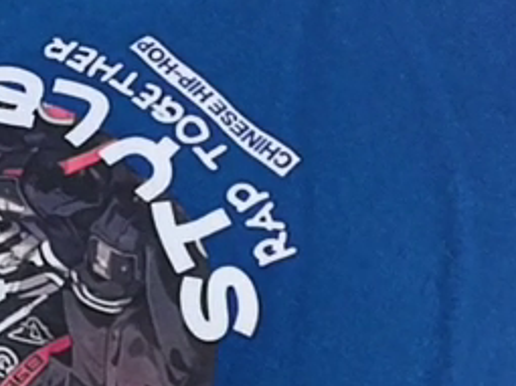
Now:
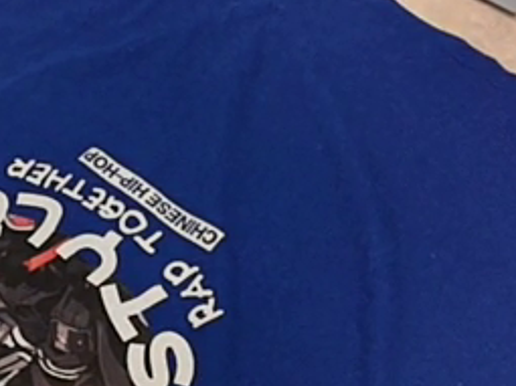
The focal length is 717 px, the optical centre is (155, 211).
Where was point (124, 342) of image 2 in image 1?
[177, 274]
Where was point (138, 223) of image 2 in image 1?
[199, 132]
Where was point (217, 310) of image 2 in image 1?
[289, 247]
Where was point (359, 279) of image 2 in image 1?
[442, 232]
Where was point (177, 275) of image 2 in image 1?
[242, 200]
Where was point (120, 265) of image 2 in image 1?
[176, 180]
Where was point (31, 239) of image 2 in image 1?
[69, 136]
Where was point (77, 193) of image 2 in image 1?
[128, 87]
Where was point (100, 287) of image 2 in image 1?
[151, 204]
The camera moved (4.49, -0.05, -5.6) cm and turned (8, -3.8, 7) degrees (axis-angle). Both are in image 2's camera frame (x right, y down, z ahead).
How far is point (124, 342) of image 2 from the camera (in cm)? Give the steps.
Same point in image 1: (177, 274)
Lens distortion: small
Without the rotation = (177, 274) rotated by (-8, 3.8, -7) degrees = (240, 371)
Parallax in x = 240 - 124 = 116 px
Pixels from centre = 240 - 155 = 85 px
Depth = (focal length * move right - pixels from centre * move ahead) / parallax = (717 * 4.49 - 85 * (-5.6)) / 116 = (3219.33 - (-476)) / 116 = 3695.33 / 116 = 31.9 cm
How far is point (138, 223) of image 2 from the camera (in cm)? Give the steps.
Same point in image 1: (199, 132)
Lens distortion: small
Without the rotation = (199, 132) rotated by (-8, 3.8, -7) degrees = (243, 224)
Parallax in x = 243 - 138 = 105 px
Pixels from centre = 243 - 155 = 88 px
Depth = (focal length * move right - pixels from centre * move ahead) / parallax = (717 * 4.49 - 88 * (-5.6)) / 105 = (3219.33 - (-492.8)) / 105 = 3712.13 / 105 = 35.4 cm
